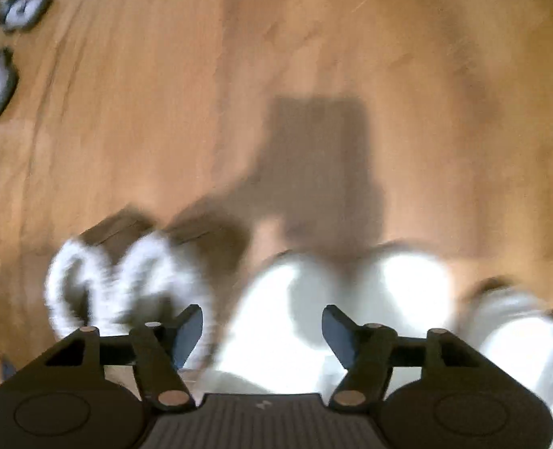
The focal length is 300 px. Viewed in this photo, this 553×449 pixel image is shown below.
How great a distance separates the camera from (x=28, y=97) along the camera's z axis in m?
0.418

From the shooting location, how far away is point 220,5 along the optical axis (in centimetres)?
35.3

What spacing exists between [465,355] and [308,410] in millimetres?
52

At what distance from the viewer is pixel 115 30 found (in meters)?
0.386

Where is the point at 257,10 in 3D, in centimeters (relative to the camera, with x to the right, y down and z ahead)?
(-2.2, -30.0, 34.1)

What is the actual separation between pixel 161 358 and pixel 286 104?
0.311 m

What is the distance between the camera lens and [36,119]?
40.6 cm

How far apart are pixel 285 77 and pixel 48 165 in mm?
400

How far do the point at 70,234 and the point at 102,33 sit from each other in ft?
1.193

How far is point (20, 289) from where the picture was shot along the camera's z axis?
0.386 meters

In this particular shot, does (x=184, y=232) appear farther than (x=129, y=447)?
Yes

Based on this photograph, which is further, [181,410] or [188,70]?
[188,70]

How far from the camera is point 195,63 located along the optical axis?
0.350m

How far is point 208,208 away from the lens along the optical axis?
0.332 meters

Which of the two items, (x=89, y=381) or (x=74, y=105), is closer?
(x=89, y=381)

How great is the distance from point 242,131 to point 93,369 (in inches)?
12.17

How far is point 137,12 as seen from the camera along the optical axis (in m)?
0.382

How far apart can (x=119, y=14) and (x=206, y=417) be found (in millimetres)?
605

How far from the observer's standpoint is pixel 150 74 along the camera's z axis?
0.361 metres

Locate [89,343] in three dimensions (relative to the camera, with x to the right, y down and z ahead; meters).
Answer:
(-0.054, 0.034, 0.070)

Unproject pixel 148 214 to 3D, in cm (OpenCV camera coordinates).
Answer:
(-15.6, -1.3, 34.5)
